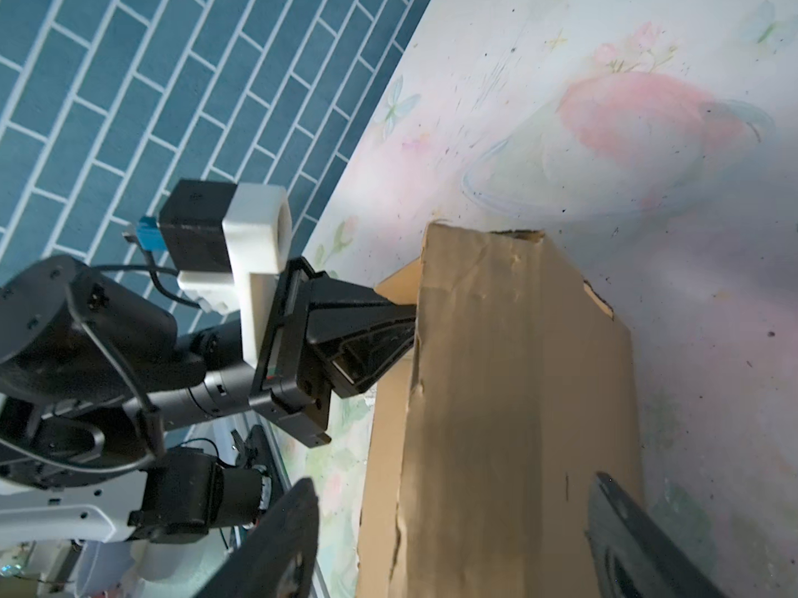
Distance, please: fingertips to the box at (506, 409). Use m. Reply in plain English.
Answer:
Straight-line range from the fingertips to the box at (506, 409): 0.037 meters.
